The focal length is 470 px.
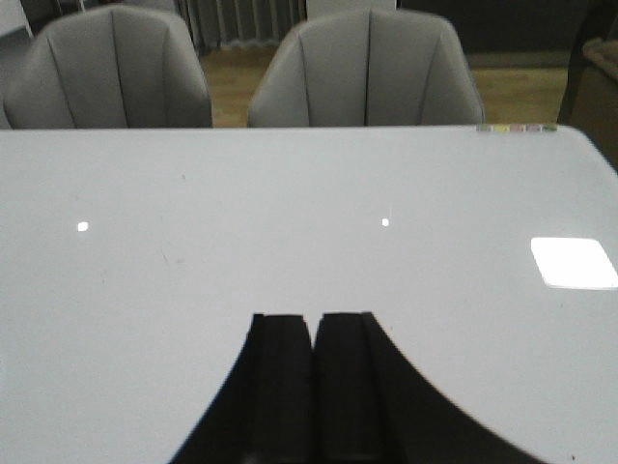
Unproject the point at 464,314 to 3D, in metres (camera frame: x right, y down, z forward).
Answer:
(0.172, 0.101, 0.515)

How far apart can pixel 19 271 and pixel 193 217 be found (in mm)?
228

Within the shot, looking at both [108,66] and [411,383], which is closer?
[411,383]

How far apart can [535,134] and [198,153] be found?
59.9 cm

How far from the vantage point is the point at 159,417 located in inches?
17.18

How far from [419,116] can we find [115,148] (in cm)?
61.8

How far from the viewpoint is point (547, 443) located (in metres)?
0.40

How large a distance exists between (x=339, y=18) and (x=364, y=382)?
1.06 meters

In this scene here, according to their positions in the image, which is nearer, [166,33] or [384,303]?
[384,303]

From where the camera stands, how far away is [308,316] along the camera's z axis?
524 millimetres

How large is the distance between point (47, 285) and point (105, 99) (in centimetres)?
78.9

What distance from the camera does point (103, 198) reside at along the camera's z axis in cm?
74.7

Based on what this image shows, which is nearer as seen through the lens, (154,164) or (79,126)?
(154,164)

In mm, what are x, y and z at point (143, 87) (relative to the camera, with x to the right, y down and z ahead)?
(-414, -339, 1219)

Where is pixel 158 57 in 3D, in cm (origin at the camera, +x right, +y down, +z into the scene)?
(-36.1, -40.0, 117.5)

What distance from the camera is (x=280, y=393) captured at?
0.08 m

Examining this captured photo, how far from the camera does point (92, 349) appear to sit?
19.85 inches

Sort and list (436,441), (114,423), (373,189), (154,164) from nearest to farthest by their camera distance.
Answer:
1. (436,441)
2. (114,423)
3. (373,189)
4. (154,164)

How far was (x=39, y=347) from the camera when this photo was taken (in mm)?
511

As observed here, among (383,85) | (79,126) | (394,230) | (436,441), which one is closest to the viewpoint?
(436,441)

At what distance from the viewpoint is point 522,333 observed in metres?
0.49

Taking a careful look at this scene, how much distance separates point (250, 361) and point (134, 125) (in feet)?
4.25

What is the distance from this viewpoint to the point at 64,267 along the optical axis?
0.62 meters
